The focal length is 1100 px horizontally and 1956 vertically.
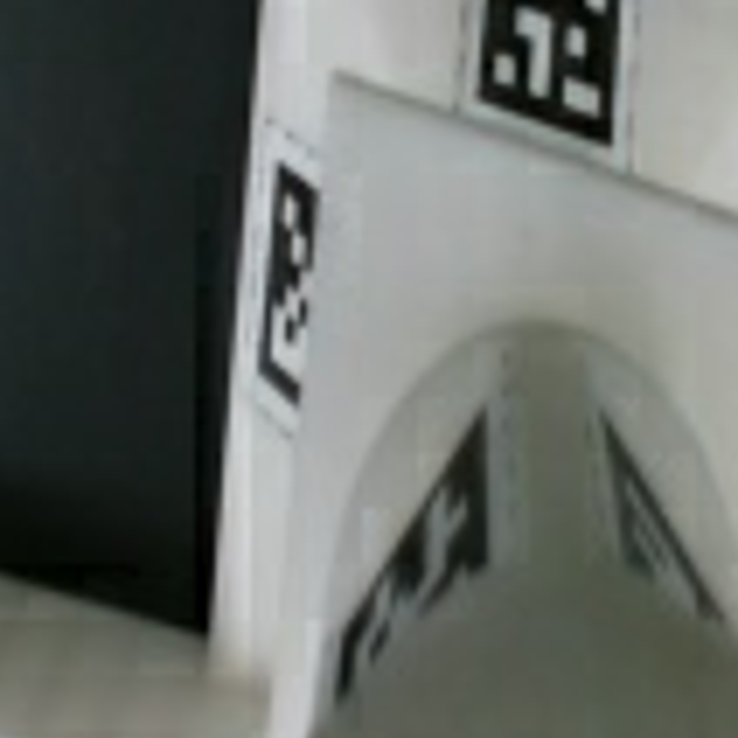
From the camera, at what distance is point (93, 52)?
0.594 ft

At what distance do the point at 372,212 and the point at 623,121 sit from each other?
0.053 meters

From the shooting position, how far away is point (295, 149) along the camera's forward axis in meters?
0.168

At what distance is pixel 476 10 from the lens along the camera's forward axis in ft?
0.520

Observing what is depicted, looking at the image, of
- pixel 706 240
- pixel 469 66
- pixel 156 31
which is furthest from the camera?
pixel 156 31

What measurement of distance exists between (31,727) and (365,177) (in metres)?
0.085

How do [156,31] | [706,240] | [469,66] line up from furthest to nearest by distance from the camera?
[156,31] > [469,66] > [706,240]

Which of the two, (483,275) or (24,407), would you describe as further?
(24,407)

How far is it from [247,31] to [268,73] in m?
0.011

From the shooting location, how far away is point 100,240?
0.186 meters

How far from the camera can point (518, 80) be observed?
0.156 m

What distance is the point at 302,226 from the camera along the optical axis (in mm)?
168

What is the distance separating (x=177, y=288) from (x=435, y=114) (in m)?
0.080

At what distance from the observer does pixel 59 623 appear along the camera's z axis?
0.192 metres

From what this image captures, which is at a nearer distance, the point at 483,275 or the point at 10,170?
the point at 483,275

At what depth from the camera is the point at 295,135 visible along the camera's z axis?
0.168m

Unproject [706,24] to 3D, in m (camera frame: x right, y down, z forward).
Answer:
(0.050, -0.029, 0.160)

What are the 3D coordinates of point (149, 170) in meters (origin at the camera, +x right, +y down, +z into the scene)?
(-0.035, -0.018, 0.184)

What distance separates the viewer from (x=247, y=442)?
0.180 meters

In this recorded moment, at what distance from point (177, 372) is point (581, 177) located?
91mm

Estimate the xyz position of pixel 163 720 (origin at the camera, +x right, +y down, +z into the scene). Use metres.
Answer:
(-0.032, 0.032, 0.180)
